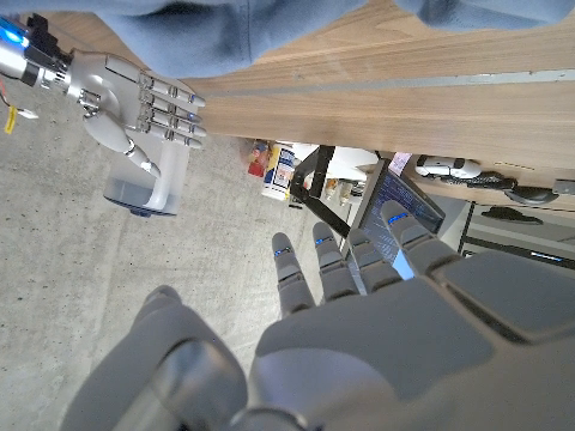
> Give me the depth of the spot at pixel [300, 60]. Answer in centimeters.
37.2cm
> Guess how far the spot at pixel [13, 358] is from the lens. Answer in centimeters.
67.7cm
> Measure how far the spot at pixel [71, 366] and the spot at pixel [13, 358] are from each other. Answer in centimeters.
15.8cm
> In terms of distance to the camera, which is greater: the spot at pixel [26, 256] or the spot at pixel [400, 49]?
the spot at pixel [26, 256]
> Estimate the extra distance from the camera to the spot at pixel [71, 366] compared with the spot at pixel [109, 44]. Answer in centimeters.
28.7cm
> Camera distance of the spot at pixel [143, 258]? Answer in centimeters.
92.6cm
